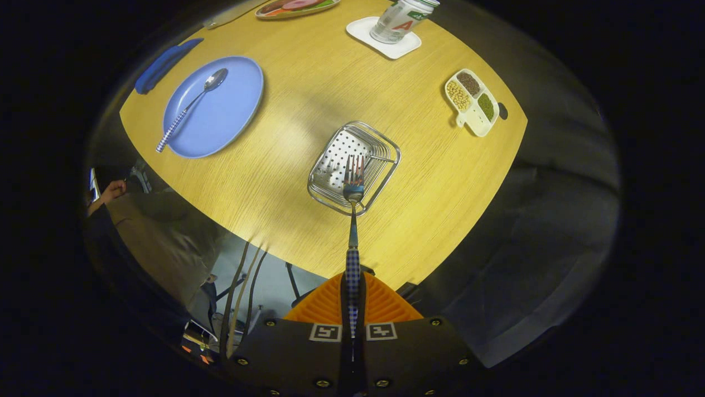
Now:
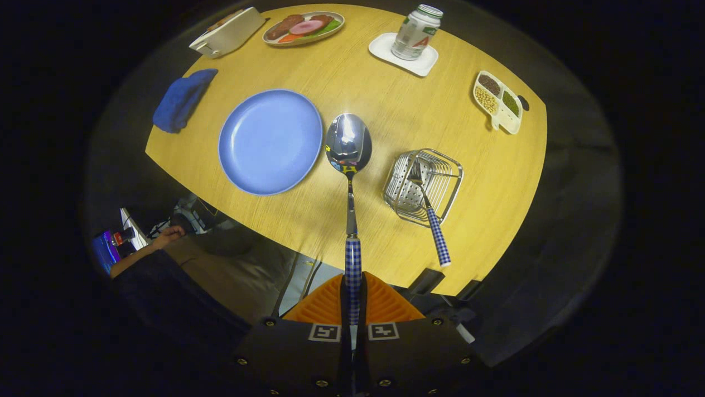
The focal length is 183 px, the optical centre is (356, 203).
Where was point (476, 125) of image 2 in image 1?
[438, 117]
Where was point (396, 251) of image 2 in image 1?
[318, 238]
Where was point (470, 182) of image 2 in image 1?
[416, 176]
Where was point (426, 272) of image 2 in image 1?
hidden
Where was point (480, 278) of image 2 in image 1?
[416, 281]
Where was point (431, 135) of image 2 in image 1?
[381, 117]
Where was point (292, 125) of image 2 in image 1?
[237, 89]
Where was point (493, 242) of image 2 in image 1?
[433, 244]
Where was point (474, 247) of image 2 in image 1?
[410, 247]
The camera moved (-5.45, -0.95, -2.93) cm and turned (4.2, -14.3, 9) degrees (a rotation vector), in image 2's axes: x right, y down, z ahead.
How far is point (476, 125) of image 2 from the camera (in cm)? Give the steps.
Same point in image 1: (438, 117)
Lens distortion: too large to triangulate
Estimated depth ~ 28.7 cm
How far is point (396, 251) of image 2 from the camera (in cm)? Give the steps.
Same point in image 1: (318, 238)
Lens distortion: too large to triangulate
Estimated depth ~ 34.9 cm
